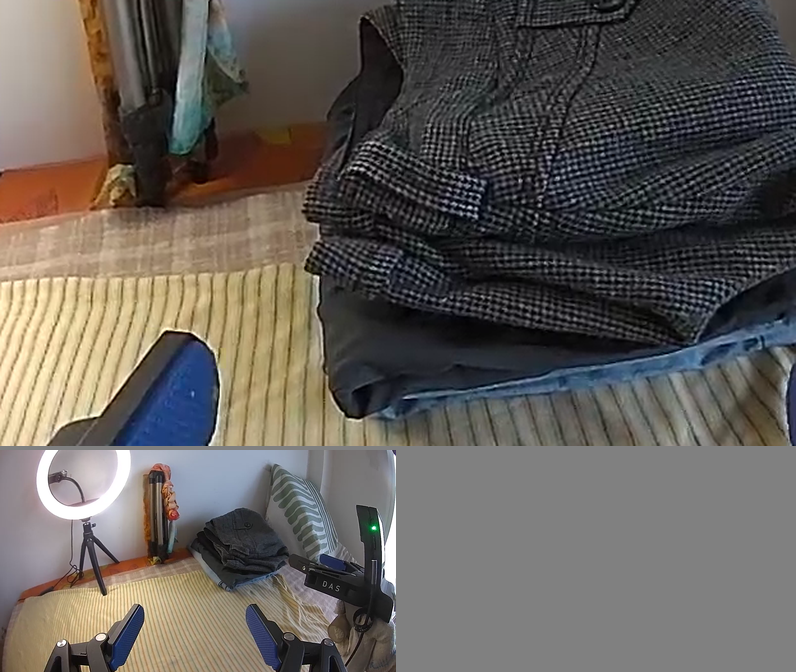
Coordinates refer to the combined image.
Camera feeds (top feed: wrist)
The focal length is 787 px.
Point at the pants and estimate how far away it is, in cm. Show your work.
Pixel: (582, 106)
Edge pixels: (319, 242), (792, 59)
Apparent size = sqrt((792 - 319)^2 + (242 - 59)^2) = 507 px
Actual size: about 20.2 cm
Distance = focal length * actual size / apparent size = 787 * 20.2 / 507 = 31.4 cm
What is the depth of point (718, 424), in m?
0.308
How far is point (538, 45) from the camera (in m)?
0.373
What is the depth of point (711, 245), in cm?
28.2
